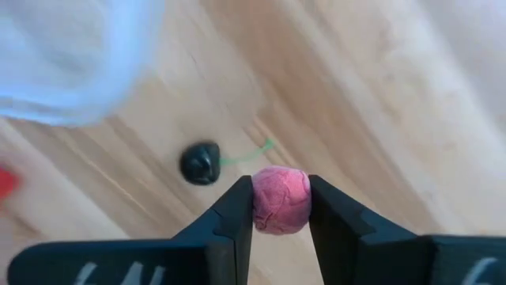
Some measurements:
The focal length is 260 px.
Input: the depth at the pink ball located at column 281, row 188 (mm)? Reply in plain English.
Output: The depth is 91mm.
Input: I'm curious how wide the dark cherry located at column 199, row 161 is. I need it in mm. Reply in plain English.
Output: Maybe 24mm.
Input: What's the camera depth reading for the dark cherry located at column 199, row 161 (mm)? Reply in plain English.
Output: The camera is 147mm from the dark cherry located at column 199, row 161.
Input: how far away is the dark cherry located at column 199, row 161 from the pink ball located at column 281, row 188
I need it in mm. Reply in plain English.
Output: Just about 70mm.
